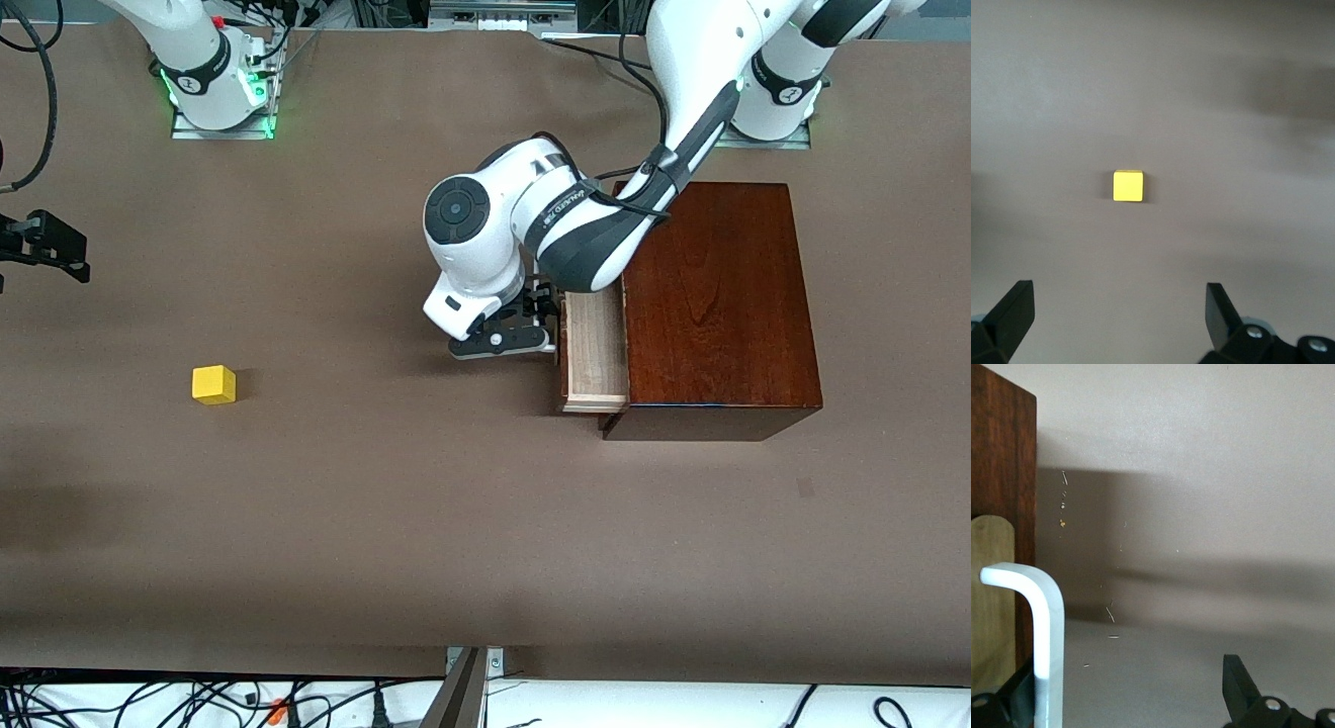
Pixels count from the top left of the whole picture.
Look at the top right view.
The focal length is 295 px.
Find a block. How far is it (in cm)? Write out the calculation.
Location: (1129, 185)
Opposite edges: (1113, 185), (1144, 185)
Apparent span = 1144 - 1113 = 31 px
Real span ≈ 5.2 cm
Depth = focal length * real span / apparent span = 295 * 5.2 / 31 = 49.5 cm
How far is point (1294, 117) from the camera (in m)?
0.518
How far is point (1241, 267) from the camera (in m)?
0.560
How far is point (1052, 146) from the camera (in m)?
0.539
